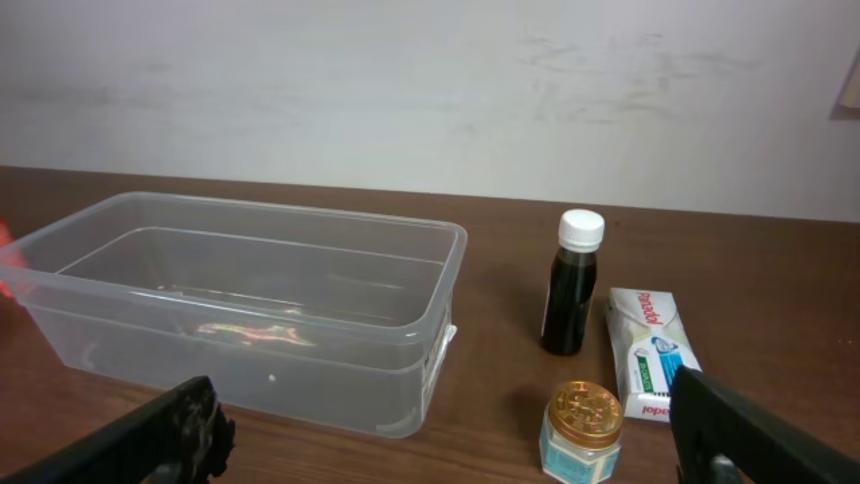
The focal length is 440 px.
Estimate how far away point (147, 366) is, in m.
0.308
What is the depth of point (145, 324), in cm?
28.3
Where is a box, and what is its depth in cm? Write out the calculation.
Pixel: (652, 350)
Opposite edges: (615, 358), (690, 346)
Apparent size = sqrt((690 - 615)^2 + (358 - 346)^2) = 76 px
Real size ≈ 5.2 cm
Distance from the camera = focal length * real size / apparent size = 440 * 5.2 / 76 = 30.1 cm
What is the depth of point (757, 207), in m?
0.588
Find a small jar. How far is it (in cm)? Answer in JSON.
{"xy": [581, 434], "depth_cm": 22.4}
